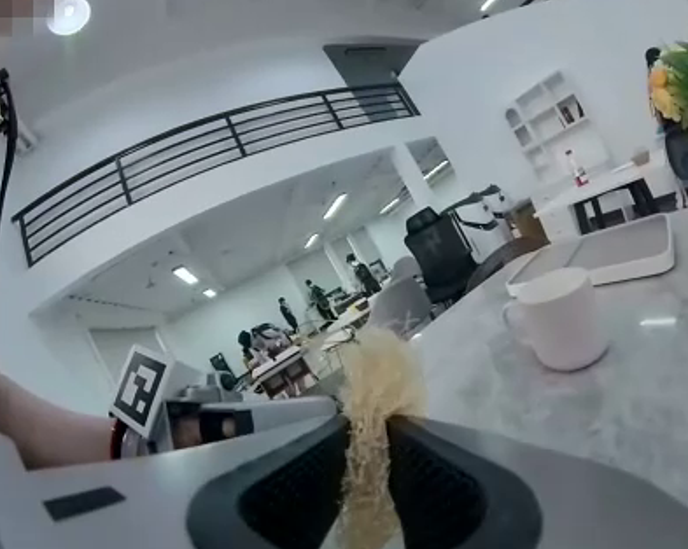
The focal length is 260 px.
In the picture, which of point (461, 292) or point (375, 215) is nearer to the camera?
point (461, 292)

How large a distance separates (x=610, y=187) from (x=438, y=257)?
162.5 cm

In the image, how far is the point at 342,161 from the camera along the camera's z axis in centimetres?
347.9

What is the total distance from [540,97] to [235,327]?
647.6cm

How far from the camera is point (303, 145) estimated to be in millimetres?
3294

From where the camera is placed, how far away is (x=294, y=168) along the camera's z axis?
320.6cm

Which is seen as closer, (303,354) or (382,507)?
(382,507)

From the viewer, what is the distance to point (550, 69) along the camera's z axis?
6.640 ft

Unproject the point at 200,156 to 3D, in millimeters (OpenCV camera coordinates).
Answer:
(-1806, -1468, 3005)

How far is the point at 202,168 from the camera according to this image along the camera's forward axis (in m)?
2.994

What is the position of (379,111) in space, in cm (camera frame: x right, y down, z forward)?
(51.3, -262.6, 384.5)

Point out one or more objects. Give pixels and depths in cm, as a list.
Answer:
- tan loofah sponge (373,439): 9.5 cm
- pale pink cup (562,319): 20.6 cm

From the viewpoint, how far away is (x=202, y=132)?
119.49 inches

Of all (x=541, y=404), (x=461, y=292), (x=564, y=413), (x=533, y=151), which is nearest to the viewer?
(x=564, y=413)

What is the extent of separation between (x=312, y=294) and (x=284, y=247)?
1.097m

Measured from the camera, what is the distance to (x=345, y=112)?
146.31 inches

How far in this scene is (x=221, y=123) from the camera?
312.5 centimetres

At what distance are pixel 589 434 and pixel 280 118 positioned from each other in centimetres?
414.2
